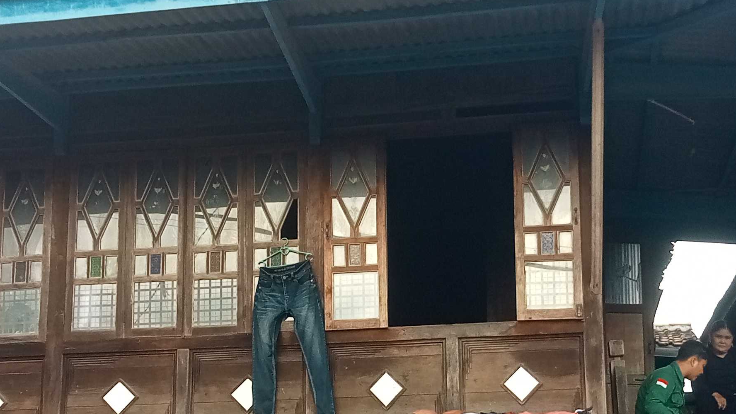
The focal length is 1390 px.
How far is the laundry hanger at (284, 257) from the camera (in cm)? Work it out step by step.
Edge pixels: (258, 263), (311, 254)
Real size ≈ 34.6 cm
Apparent size = √((311 - 258)² + (263 - 254)²) = 54 px
Distance = focal length × real size / apparent size = 1390 × 34.6 / 54 = 890.6 cm
